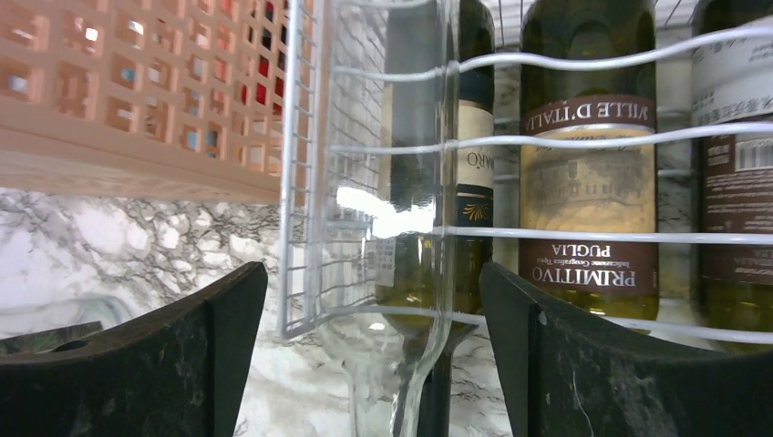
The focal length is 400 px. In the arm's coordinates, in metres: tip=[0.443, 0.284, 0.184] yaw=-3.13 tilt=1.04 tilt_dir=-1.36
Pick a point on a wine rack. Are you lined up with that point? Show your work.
Wine rack: pixel (345, 141)
Going straight down, the gripper lands at: (403, 271)
Error right in the picture ≈ -0.029 m
Error up in the picture ≈ 0.065 m
Picture right, in the arm's axes = (cos(yaw), sin(yaw)) = (cos(-3.13), sin(-3.13)) = (-1.000, -0.012)
Picture up, in the arm's axes = (-sin(yaw), cos(yaw)) = (0.012, -1.000)
Move = error right * picture right + error up * picture up = -0.029 * (-1.000, -0.012) + 0.065 * (0.012, -1.000) = (0.030, -0.065) m
Target = tip + move = (0.443, 0.284) + (0.030, -0.065) = (0.473, 0.219) m
Length of the move = sqrt(0.030^2 + (-0.065)^2) = 0.072 m
Lined up (within 0.02 m)? 0.072 >= 0.02, so no
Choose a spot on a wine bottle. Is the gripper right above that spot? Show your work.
Wine bottle: pixel (476, 20)
Going straight down, the gripper lands at: (403, 271)
Error right in the picture ≈ 0.034 m
Error up in the picture ≈ 0.153 m
Picture right, in the arm's axes = (cos(yaw), sin(yaw)) = (cos(-3.13), sin(-3.13)) = (-1.000, -0.012)
Picture up, in the arm's axes = (-sin(yaw), cos(yaw)) = (0.012, -1.000)
Move = error right * picture right + error up * picture up = 0.034 * (-1.000, -0.012) + 0.153 * (0.012, -1.000) = (-0.032, -0.153) m
Target = tip + move = (0.443, 0.284) + (-0.032, -0.153) = (0.411, 0.131) m
Length of the move = sqrt((-0.032)^2 + (-0.153)^2) = 0.156 m
Lined up (within 0.02 m)? 0.156 >= 0.02, so no
